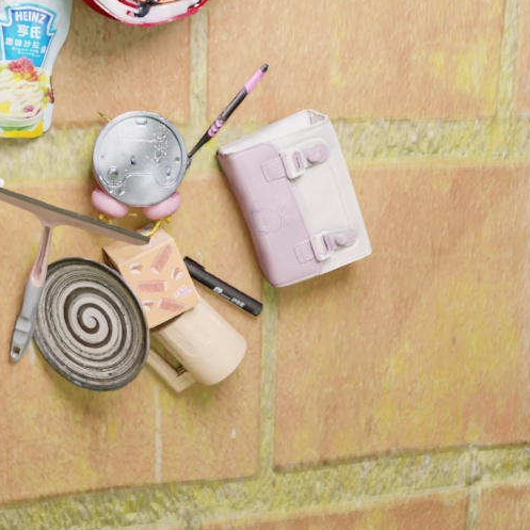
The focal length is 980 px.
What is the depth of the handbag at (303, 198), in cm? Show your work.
Edge pixels: (268, 125), (327, 273)
Real size across the line of sight ≈ 20.6 cm
Apparent size = √((327 − 268)² + (273 − 125)²) = 159 px
Distance from the camera = focal length × real size / apparent size = 980 × 20.6 / 159 = 127.0 cm
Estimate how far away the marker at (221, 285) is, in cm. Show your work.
Edge pixels: (184, 262), (262, 312)
Real size across the line of sight ≈ 12.3 cm
Apparent size = √((262 − 184)² + (312 − 262)²) = 93 px
Distance from the camera = focal length × real size / apparent size = 980 × 12.3 / 93 = 129.6 cm
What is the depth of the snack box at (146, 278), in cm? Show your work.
Edge pixels: (113, 241), (156, 327)
Real size across the line of sight ≈ 12.2 cm
Apparent size = √((156 − 113)² + (327 − 241)²) = 96 px
Distance from the camera = focal length × real size / apparent size = 980 × 12.2 / 96 = 124.5 cm
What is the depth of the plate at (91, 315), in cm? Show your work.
Edge pixels: (91, 259), (91, 390)
Real size across the line of sight ≈ 16.3 cm
Apparent size = 390 − 259 = 131 px
Distance from the camera = focal length × real size / apparent size = 980 × 16.3 / 131 = 121.9 cm
